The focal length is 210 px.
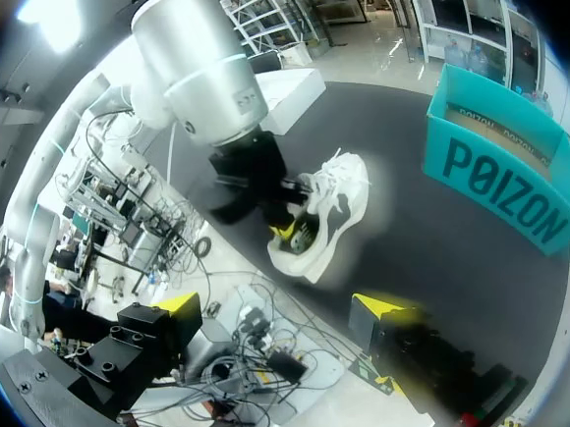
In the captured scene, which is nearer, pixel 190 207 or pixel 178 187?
pixel 178 187

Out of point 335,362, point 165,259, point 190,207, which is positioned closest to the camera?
point 335,362

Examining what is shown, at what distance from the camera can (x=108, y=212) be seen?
156.3cm

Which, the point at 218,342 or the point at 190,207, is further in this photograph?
the point at 190,207

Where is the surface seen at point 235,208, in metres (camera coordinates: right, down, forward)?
(-0.055, -0.006, 0.226)

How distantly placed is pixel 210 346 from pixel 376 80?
2851mm

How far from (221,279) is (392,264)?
4.362ft

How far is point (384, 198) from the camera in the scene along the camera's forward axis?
0.396 metres

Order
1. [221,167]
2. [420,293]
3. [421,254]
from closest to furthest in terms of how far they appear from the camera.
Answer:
1. [221,167]
2. [420,293]
3. [421,254]

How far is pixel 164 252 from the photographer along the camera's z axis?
181.9 centimetres

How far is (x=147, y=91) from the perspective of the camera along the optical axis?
14.9 centimetres

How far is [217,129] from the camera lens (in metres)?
0.183

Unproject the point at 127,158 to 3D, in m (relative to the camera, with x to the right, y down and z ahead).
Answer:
(-3.037, -1.113, 3.074)

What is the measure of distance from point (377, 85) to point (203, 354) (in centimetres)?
142.9

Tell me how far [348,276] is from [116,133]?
4779mm

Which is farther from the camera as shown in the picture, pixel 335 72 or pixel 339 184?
pixel 335 72

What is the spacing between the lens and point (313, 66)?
2.605 metres

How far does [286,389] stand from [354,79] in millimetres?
2936

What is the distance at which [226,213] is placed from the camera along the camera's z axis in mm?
223

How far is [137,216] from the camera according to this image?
1985 mm

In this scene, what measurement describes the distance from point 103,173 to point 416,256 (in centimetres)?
470.6

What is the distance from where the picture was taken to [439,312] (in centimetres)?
25.0

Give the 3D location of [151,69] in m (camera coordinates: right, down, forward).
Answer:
(-0.126, -0.143, 0.133)
